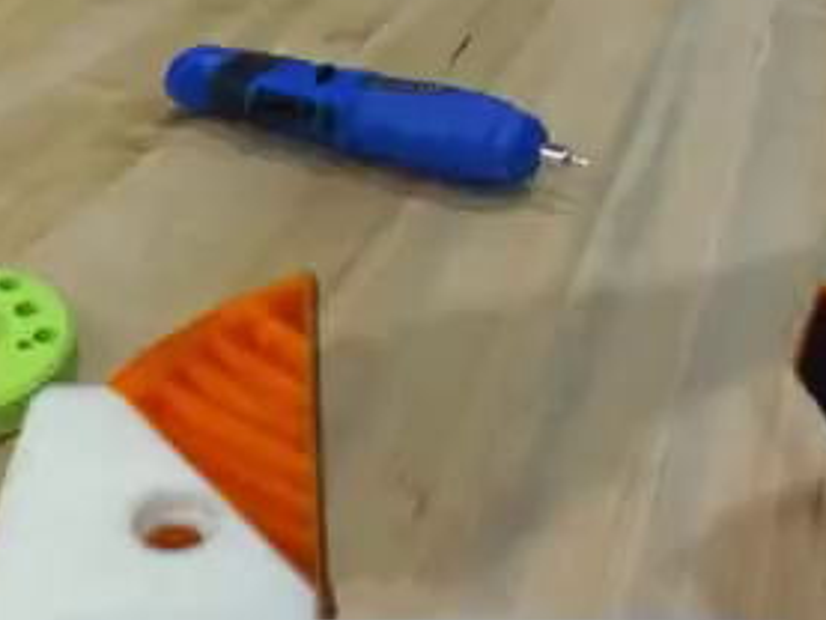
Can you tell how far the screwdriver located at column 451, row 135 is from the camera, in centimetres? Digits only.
52.5
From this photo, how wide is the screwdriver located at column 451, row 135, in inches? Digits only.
1.6
